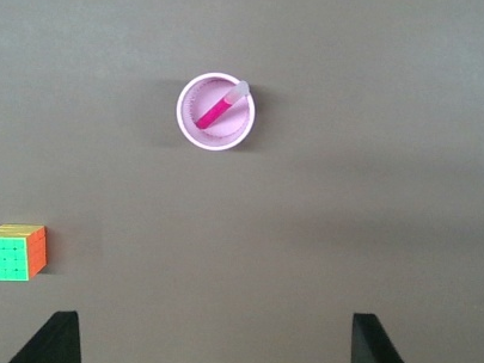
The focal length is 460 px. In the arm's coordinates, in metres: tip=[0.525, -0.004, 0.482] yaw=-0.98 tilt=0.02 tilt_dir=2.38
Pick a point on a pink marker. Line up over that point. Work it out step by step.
Pink marker: pixel (239, 90)
Going straight down, the gripper lands at: (244, 178)
Gap right in the image ≈ -0.001 m
Gap up in the image ≈ 0.116 m
Image right, in the arm's axes = (cos(yaw), sin(yaw)) = (cos(-0.98), sin(-0.98)) = (0.557, -0.830)
Image up, in the arm's axes = (-sin(yaw), cos(yaw)) = (0.830, 0.557)
Move = gap right × image right + gap up × image up = -0.001 × (0.557, -0.830) + 0.116 × (0.830, 0.557) = (0.096, 0.065) m
New position = tip + move = (0.525, -0.004) + (0.096, 0.065) = (0.621, 0.061) m
Distance to move = √(0.096² + 0.065²) = 0.116 m
Lined up before the move (within 0.02 m)? 0.116 ≥ 0.02, so no
